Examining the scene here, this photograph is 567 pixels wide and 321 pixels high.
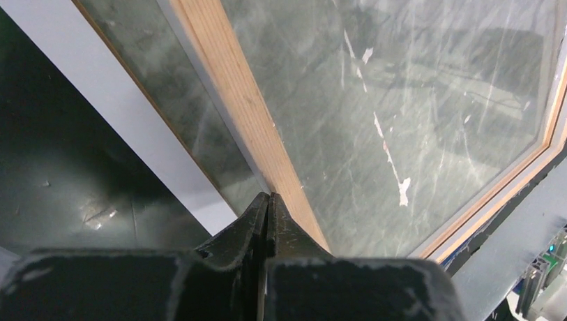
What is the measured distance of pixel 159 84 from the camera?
11.8 cm

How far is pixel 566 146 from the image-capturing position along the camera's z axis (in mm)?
425

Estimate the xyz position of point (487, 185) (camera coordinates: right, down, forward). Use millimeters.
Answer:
(233, 28, 343)

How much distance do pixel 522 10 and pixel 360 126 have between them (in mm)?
167

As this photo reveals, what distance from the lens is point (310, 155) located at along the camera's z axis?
0.586 feet

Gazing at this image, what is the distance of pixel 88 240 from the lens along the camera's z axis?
0.418 ft

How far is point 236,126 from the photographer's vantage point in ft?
0.45

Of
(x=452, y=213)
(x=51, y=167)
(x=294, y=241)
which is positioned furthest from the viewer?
(x=452, y=213)

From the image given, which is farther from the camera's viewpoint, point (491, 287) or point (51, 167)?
point (491, 287)

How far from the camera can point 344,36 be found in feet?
0.51

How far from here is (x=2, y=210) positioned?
10.7cm

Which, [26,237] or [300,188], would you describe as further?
[300,188]

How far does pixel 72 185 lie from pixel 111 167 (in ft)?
0.05

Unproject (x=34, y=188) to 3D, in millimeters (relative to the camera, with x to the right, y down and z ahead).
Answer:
(-92, 10, 109)

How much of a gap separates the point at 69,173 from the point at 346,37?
140mm

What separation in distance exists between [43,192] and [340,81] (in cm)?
14.5

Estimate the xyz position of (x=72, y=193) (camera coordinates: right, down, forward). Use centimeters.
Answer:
(-8.3, 1.3, 11.6)

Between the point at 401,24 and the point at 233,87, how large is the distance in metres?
0.11

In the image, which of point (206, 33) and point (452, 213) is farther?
point (452, 213)

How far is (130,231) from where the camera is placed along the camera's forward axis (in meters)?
0.14

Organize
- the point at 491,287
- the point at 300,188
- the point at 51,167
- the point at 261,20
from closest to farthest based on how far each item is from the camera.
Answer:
the point at 51,167 → the point at 261,20 → the point at 300,188 → the point at 491,287

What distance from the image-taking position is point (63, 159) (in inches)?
4.32

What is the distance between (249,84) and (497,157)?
317 millimetres
